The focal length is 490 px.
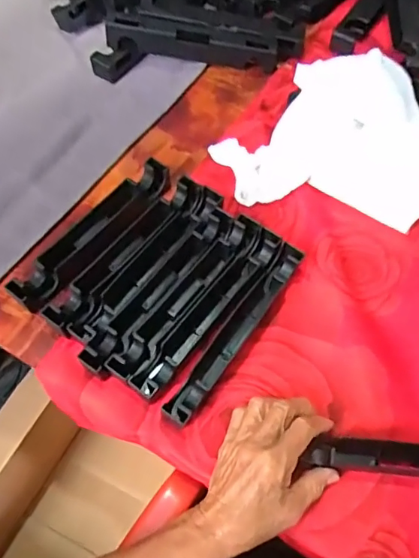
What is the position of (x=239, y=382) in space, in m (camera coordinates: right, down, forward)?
(0.027, 0.093, 0.429)

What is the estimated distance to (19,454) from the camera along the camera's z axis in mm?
773

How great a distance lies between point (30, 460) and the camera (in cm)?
81.4

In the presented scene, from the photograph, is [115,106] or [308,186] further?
[115,106]

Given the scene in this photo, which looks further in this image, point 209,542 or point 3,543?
point 3,543

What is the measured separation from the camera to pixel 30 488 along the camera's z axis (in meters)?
0.856

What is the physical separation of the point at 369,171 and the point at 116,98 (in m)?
0.309

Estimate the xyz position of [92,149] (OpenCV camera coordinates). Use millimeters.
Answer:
(-133, -146, 593)

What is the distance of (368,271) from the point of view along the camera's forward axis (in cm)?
47.8

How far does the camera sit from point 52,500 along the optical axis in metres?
0.910

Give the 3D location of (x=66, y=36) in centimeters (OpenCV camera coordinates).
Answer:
(-17.4, -29.5, 65.2)

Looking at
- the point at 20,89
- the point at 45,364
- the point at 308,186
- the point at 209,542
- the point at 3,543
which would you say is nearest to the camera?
the point at 209,542

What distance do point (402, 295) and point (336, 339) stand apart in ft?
0.272

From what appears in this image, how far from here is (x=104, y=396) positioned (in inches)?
17.02

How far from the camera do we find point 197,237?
477 millimetres

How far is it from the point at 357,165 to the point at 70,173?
0.311m

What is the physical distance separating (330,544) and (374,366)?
0.157 m

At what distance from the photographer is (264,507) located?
1.104ft

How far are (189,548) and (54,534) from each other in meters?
0.687

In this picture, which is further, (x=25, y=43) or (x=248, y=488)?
(x=25, y=43)

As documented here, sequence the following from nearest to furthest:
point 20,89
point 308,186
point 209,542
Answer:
point 209,542 → point 308,186 → point 20,89

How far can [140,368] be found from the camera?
43.5 cm

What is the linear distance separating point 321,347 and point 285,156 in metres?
0.203
